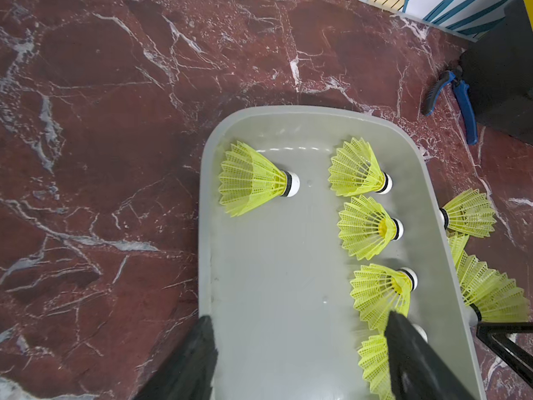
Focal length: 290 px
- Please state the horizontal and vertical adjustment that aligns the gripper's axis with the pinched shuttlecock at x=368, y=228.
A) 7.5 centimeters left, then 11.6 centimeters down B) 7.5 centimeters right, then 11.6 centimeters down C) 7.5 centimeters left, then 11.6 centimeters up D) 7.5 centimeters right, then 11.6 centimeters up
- B
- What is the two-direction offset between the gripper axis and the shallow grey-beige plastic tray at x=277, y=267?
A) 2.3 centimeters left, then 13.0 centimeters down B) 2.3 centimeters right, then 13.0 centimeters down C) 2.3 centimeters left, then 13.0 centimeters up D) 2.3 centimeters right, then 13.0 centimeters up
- A
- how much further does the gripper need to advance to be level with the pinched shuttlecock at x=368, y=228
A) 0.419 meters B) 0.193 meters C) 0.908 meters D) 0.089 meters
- B
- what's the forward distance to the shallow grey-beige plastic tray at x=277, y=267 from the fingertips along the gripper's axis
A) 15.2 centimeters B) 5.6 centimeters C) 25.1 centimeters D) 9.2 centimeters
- A
